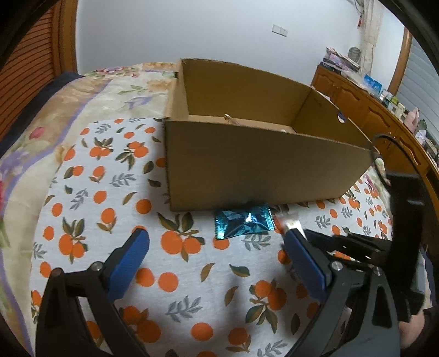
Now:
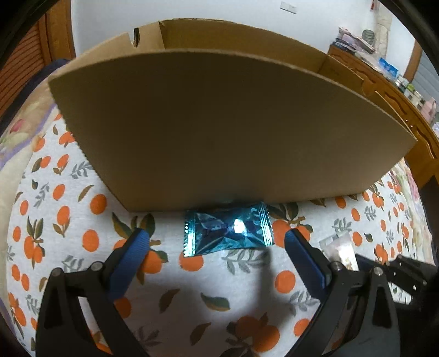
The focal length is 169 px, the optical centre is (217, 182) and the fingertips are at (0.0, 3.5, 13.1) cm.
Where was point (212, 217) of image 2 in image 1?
[233, 212]
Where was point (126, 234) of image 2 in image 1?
[171, 227]
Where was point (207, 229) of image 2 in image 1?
[231, 221]
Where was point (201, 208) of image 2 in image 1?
[226, 207]
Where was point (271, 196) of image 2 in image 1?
[273, 199]
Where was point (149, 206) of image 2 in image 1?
[191, 206]
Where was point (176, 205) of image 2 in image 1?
[209, 205]
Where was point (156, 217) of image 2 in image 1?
[193, 214]
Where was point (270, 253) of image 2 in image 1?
[272, 237]
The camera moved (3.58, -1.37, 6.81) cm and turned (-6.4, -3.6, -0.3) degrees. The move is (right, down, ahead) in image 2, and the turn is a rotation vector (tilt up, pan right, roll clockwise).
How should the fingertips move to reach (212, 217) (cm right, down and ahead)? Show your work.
Match in image 1: (233, 212)
Lens distortion: small
With the camera's turn undone = (233, 212) rotated by (6.4, 3.6, 0.3) degrees = (243, 193)
Parallax in x = 243 − 212 = 31 px
Pixels from centre = 243 − 217 = 26 px
Depth = (focal length × move right − pixels from centre × move ahead) / parallax = (169 × 3.58 − 26 × 6.81) / 31 = (605.02 − 177.06) / 31 = 427.96 / 31 = 13.8 cm
Right of the camera = (x − centre x) × depth / focal length = (212 − 217) × 13.8 / 169 = -0.4 cm
Down from the camera = (y − centre y) × depth / focal length = (217 − 182) × 13.8 / 169 = 2.9 cm
Offset = (right, down, depth) − fingertips = (-0.4, 2.9, 13.8) − (0.0, 3.5, 13.1) = (-0.4, -0.6, 0.7) cm
Is that point where the fingertips would close? maybe
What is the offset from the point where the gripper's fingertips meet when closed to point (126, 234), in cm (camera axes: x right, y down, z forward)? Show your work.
Match in image 1: (171, 227)
Lens distortion: too large to triangulate
Depth ≈ 12.2 cm
Right of the camera ≈ -7.7 cm
Down from the camera ≈ 4.4 cm
Offset = (right, down, depth) − fingertips = (-7.7, 4.4, 12.2) − (0.0, 3.5, 13.1) = (-7.7, 0.9, -0.9) cm
Is that point where the fingertips would close? no
